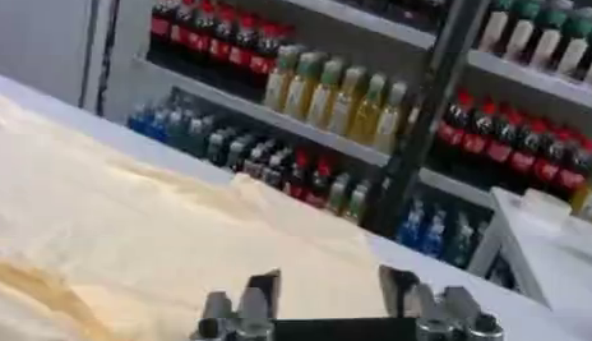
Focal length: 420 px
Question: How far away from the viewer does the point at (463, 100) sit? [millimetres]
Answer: approximately 1186 mm

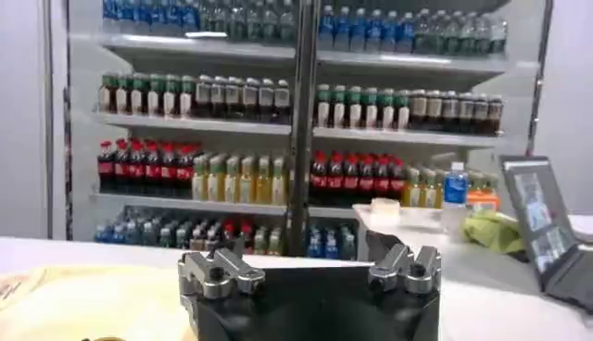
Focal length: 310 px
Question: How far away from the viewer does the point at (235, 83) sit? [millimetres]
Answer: approximately 1385 mm

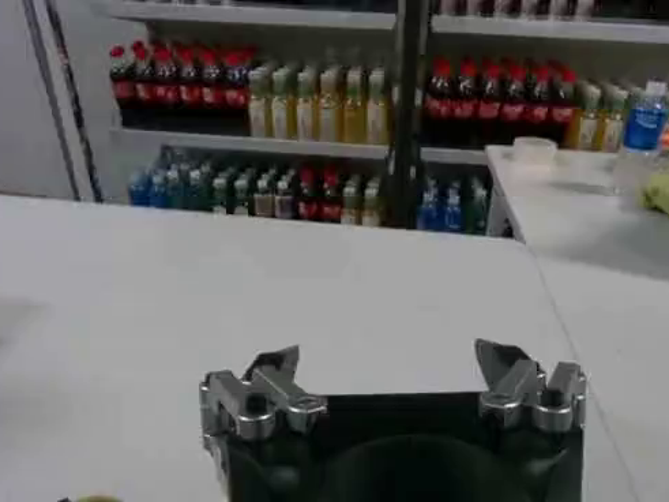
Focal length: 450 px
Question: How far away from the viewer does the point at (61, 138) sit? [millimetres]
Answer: approximately 2215 mm

